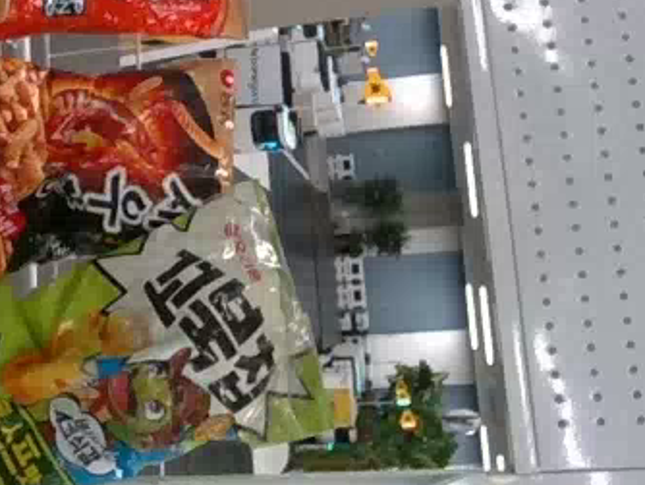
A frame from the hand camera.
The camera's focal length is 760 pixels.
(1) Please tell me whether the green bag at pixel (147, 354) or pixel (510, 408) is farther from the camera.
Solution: pixel (510, 408)
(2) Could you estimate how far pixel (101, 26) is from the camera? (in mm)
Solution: 512mm
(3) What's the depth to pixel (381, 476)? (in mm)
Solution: 543mm
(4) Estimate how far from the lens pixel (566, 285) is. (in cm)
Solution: 53.4cm
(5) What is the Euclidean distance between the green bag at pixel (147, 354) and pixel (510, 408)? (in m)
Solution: 0.242m
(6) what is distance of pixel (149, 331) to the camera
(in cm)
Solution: 46.7cm
